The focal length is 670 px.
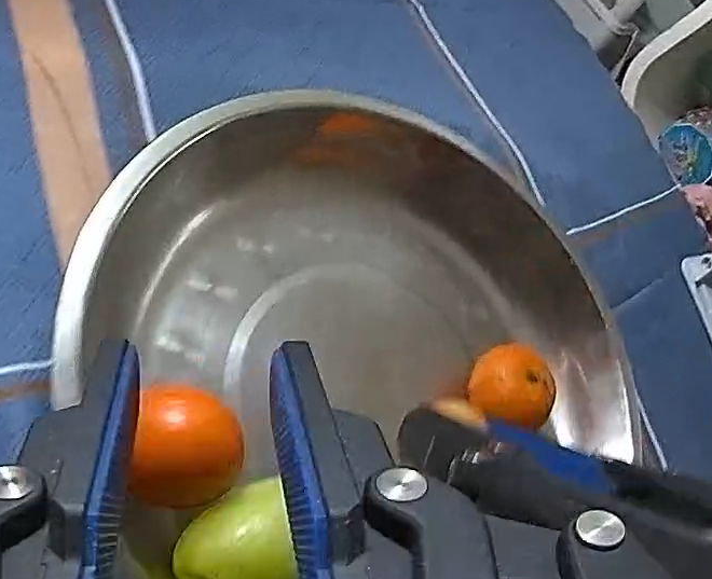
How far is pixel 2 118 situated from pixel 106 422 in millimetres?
168

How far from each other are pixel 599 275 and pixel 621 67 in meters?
0.314

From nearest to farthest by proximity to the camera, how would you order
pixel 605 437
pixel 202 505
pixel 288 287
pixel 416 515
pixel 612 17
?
pixel 416 515 → pixel 202 505 → pixel 288 287 → pixel 605 437 → pixel 612 17

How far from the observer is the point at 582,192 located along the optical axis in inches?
14.95

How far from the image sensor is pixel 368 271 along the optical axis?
10.70 inches

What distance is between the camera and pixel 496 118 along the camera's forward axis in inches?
14.42

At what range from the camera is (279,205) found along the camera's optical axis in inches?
10.12

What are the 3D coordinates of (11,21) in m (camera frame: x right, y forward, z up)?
(-0.136, 0.223, 0.107)

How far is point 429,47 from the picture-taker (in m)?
0.367

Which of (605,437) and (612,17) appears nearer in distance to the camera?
(605,437)

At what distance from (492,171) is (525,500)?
198mm

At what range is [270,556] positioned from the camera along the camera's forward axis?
16.7 cm

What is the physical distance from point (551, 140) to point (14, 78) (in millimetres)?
304

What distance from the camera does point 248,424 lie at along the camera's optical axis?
21.8cm

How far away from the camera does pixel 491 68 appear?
391 millimetres

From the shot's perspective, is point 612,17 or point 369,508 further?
point 612,17

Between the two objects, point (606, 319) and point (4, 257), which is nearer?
point (4, 257)

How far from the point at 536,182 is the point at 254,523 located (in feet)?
0.839

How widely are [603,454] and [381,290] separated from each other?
12.2 cm

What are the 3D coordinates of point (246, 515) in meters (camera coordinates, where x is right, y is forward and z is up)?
(-0.027, 0.170, -0.061)

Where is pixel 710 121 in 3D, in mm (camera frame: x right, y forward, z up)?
(302, 483, 121)

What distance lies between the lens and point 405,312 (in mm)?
274

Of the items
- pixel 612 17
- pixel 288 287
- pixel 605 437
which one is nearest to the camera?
pixel 288 287
